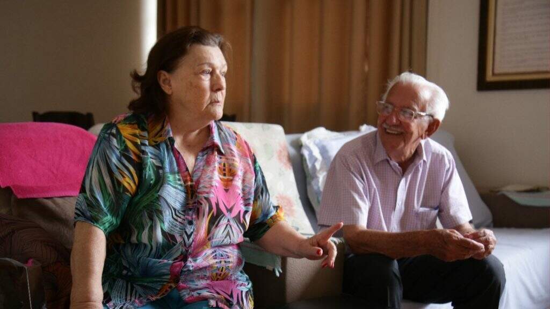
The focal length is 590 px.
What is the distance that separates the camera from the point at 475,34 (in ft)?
10.6

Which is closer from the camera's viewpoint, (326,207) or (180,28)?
(180,28)

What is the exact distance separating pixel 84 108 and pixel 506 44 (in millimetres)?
3370

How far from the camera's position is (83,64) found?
492cm

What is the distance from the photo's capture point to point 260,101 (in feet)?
13.2

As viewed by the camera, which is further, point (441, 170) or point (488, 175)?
point (488, 175)

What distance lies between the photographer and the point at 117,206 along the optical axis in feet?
4.29

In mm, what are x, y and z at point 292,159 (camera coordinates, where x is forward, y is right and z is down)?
(2664, 81, 23)

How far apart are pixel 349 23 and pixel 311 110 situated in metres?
0.60

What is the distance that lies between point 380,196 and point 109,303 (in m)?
0.90

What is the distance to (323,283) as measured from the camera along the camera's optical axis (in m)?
1.66

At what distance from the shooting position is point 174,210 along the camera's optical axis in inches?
53.8

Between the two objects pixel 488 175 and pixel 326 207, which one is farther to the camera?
pixel 488 175

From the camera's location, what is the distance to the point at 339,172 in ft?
6.00

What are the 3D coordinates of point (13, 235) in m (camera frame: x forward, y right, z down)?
(1.42, -0.63, 0.20)

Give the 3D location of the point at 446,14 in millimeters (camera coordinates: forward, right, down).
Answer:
(3287, 951, -781)

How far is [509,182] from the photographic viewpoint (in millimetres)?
3145

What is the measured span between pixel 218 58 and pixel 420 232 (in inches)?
28.1

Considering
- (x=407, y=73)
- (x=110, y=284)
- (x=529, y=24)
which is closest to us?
(x=110, y=284)

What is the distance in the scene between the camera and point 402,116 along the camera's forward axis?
1.86 metres

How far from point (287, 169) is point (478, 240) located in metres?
1.03

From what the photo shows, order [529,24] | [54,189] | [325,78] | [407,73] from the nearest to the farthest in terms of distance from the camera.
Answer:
[54,189], [407,73], [529,24], [325,78]

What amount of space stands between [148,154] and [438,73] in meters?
2.35
